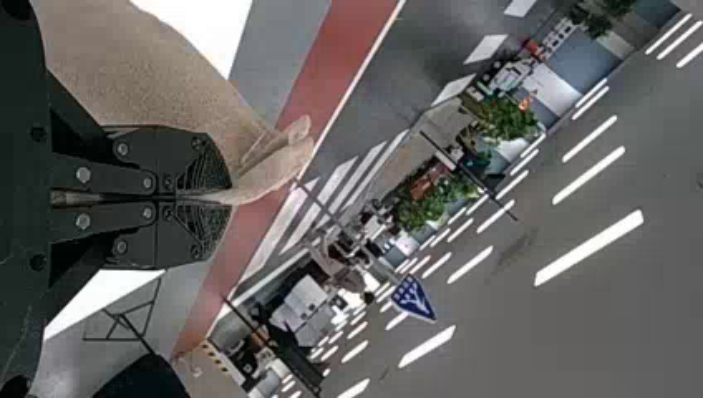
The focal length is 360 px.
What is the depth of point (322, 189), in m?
5.146
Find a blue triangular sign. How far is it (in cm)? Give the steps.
Position in the image: (412, 300)
Endpoints: (397, 287), (434, 311)
Size in the image = √((434 − 397)² + (311 − 287)²) = 44 px
Actual size ≈ 43.3 cm
Depth = focal length × actual size ÷ size in the image = 360 × 43.3 ÷ 44 = 354.3 cm
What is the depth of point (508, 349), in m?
3.465
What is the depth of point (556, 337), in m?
2.959
